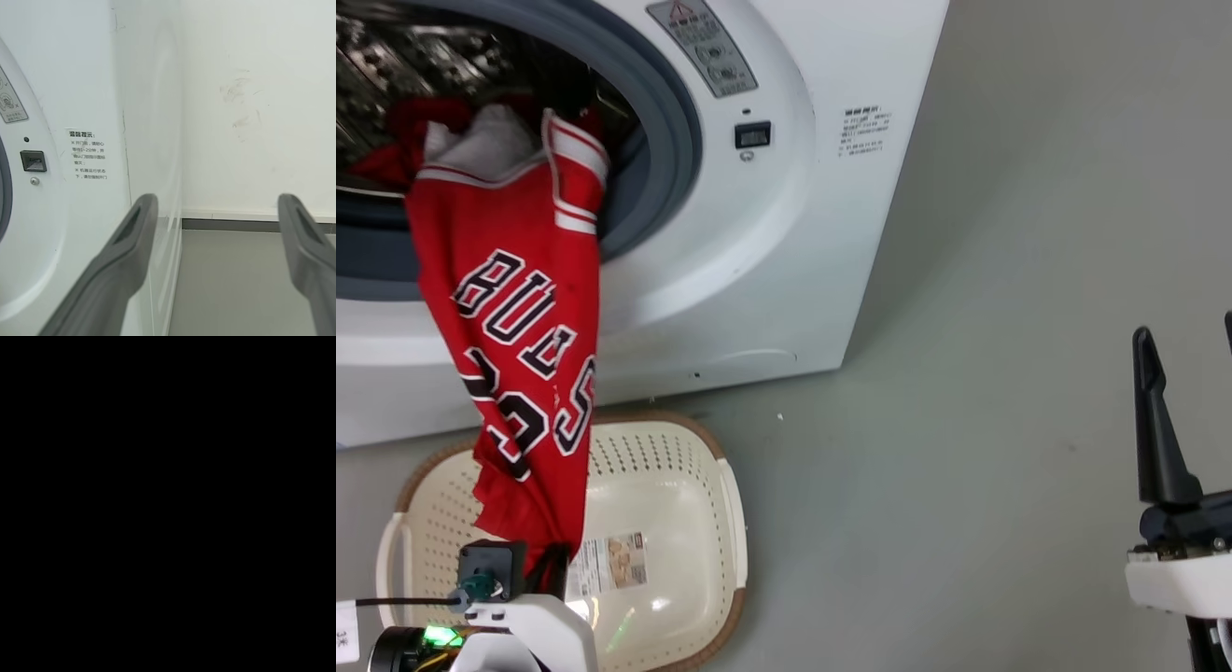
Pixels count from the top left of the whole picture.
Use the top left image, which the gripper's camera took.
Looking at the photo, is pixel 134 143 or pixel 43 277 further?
pixel 43 277

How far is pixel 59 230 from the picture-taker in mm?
347

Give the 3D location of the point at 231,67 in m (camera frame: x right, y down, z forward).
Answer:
(0.175, -0.277, 0.840)

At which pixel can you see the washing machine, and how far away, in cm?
(79, 78), 27.0 cm

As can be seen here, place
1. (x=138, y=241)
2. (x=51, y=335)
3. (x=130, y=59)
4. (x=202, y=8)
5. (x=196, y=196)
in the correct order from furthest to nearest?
(x=196, y=196)
(x=202, y=8)
(x=130, y=59)
(x=138, y=241)
(x=51, y=335)

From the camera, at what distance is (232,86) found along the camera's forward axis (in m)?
0.86

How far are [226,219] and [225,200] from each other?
69 millimetres

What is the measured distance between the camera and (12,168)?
0.34 m

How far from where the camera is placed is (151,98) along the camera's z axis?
0.40 metres

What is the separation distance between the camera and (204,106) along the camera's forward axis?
35.27 inches

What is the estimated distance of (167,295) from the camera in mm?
645

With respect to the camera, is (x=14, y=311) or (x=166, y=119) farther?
(x=166, y=119)

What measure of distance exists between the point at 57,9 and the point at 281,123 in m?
0.74

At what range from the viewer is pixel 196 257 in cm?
90.8

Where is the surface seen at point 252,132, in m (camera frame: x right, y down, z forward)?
(0.252, -0.108, 0.894)

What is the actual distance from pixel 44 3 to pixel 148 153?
18.2 centimetres

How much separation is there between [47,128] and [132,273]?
0.24 meters

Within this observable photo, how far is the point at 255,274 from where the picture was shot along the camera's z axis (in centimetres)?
81.9
